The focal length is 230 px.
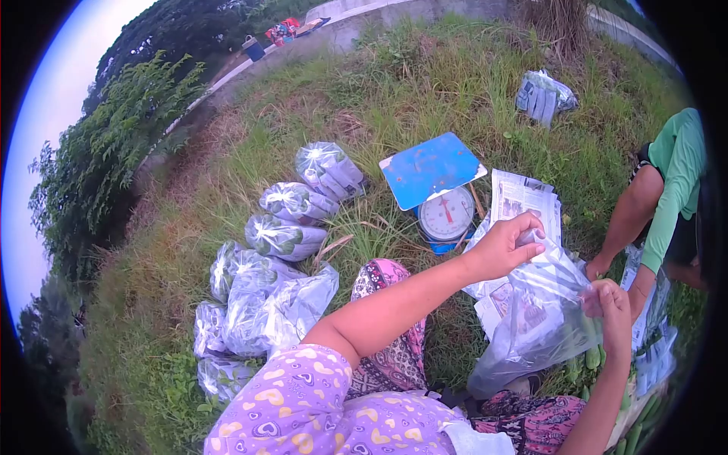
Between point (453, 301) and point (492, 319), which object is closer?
point (492, 319)

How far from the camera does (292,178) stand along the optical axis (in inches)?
49.10

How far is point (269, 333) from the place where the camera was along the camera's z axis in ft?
2.17

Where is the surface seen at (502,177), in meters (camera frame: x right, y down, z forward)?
(0.516, -0.187, 0.720)

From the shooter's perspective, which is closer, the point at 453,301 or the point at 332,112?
the point at 453,301

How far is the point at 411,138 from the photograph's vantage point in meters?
0.95

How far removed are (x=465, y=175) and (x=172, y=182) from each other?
2.85 metres

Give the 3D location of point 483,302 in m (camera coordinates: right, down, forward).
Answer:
(0.397, 0.240, 0.653)

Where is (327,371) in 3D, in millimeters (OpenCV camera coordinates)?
(-38, 165, 231)

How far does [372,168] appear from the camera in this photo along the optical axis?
956mm

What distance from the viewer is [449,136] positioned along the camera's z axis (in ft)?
2.46

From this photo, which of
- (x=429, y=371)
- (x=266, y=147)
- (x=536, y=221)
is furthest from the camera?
(x=266, y=147)

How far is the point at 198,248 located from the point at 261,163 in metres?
0.65

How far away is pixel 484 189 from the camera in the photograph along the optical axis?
0.79m

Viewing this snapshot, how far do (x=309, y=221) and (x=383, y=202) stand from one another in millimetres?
343

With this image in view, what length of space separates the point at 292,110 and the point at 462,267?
1.95 metres

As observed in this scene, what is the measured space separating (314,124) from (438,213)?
3.396 feet

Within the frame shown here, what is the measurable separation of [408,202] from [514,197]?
41.5 cm

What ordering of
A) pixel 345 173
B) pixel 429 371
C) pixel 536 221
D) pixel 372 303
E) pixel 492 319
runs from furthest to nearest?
pixel 345 173, pixel 492 319, pixel 429 371, pixel 372 303, pixel 536 221

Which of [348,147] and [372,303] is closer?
[372,303]

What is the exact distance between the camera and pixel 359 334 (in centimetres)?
30.2

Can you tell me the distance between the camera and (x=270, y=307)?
2.192 feet

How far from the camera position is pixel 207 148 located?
6.821 ft
